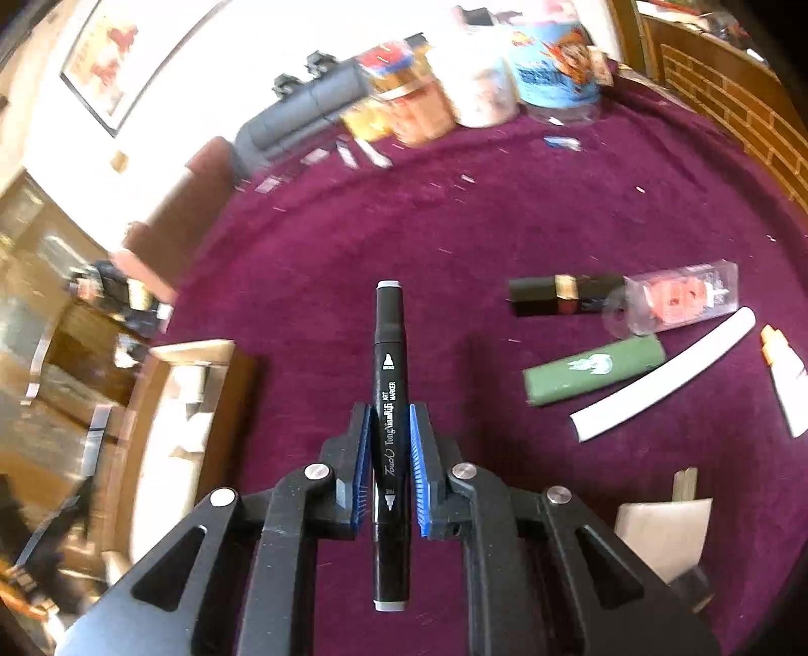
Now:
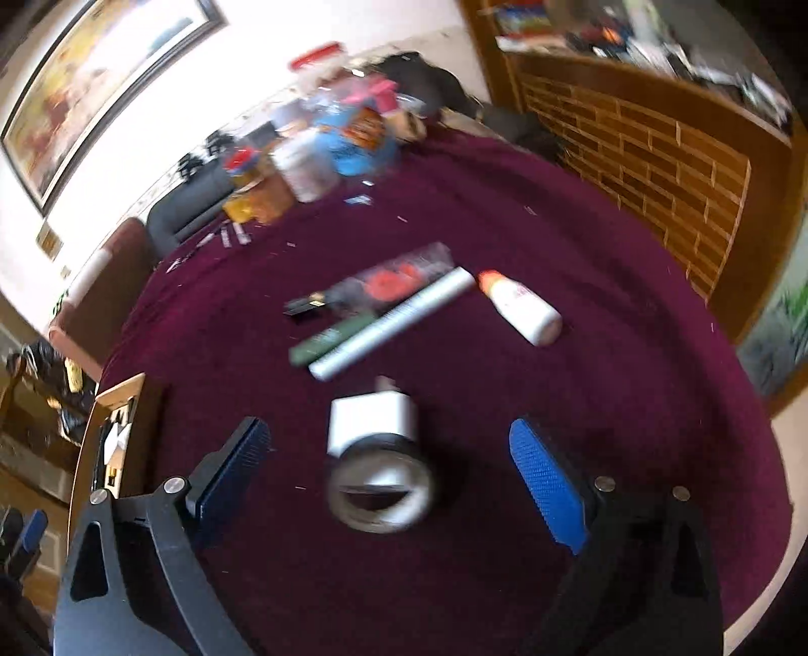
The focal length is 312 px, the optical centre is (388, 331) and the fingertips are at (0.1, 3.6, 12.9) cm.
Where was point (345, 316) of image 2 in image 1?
[621, 336]
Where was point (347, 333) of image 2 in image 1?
[627, 367]
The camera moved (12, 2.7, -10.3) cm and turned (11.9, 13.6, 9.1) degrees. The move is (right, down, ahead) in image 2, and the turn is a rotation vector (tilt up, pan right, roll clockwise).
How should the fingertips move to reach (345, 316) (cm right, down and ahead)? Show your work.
Match in image 1: (621, 336)
Lens distortion: too large to triangulate
Depth by eye ≈ 26.1 cm
Right of the camera = (x - centre x) * depth / focal length = (345 - 388) * 26.1 / 312 = -3.6 cm
Down from the camera = (y - centre y) * depth / focal length = (316 - 331) * 26.1 / 312 = -1.3 cm
Offset = (right, down, depth) - fingertips = (-3.6, -1.3, 26.1) - (0.1, 3.6, 12.9) = (-3.7, -4.9, 13.2) cm
Between the fingers? no
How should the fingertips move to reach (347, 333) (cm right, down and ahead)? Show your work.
Match in image 1: (627, 367)
Lens distortion: too large to triangulate
Depth by eye ≈ 24.5 cm
Right of the camera = (x - centre x) * depth / focal length = (347 - 388) * 24.5 / 312 = -3.2 cm
Down from the camera = (y - centre y) * depth / focal length = (333 - 331) * 24.5 / 312 = 0.2 cm
Offset = (right, down, depth) - fingertips = (-3.2, 0.2, 24.5) - (0.1, 3.6, 12.9) = (-3.3, -3.4, 11.6) cm
Between the fingers? no
